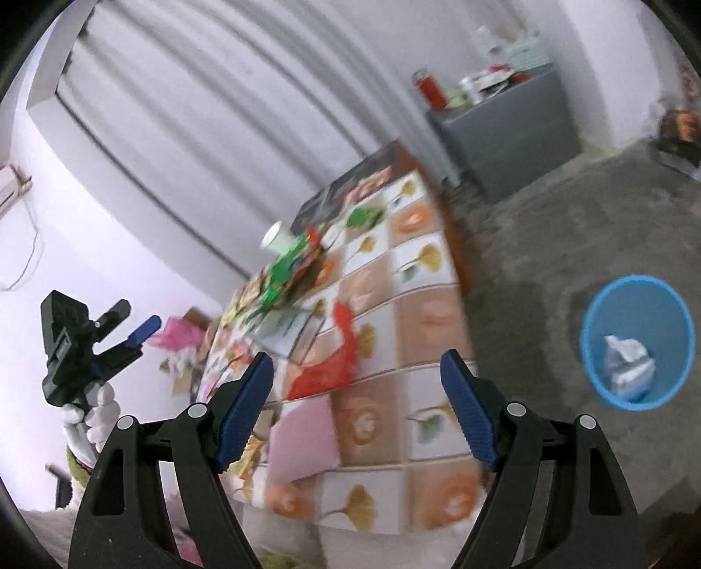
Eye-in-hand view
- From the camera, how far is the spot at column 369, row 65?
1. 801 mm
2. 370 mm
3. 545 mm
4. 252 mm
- 1. 801 mm
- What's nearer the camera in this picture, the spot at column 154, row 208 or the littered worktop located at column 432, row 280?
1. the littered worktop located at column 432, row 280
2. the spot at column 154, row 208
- 1. the littered worktop located at column 432, row 280
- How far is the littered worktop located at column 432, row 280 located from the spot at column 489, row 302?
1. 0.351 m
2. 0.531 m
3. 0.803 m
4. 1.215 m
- 2. 0.531 m
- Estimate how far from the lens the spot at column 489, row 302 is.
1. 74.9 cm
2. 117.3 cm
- 1. 74.9 cm
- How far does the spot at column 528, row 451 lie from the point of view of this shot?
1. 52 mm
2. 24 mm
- 1. 52 mm
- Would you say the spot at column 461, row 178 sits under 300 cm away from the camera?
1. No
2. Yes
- 2. Yes
